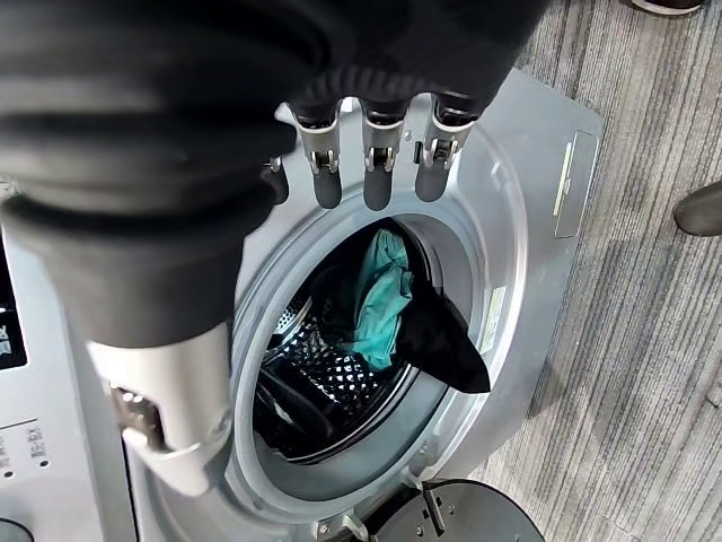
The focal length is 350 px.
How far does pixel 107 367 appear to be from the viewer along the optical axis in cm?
7.2

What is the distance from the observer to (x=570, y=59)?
536 mm

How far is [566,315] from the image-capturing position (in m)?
0.591

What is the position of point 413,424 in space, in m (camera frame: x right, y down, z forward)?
(0.093, 0.182, 0.476)

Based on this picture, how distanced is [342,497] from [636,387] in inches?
18.51

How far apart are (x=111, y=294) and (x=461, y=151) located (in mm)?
351

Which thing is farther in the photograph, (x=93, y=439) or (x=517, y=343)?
(x=517, y=343)

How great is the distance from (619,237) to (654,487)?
1.259ft

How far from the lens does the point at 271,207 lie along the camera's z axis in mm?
72

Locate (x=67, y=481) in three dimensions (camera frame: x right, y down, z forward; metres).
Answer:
(-0.169, 0.119, 0.218)

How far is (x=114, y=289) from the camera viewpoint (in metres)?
0.061

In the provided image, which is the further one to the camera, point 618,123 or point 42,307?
point 618,123

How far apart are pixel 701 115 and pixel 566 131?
17.4cm

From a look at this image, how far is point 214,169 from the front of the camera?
56mm

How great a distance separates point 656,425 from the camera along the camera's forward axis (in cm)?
52.6

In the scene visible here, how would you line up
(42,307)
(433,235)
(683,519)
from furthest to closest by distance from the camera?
(683,519), (433,235), (42,307)

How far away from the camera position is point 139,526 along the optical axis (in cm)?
25.8
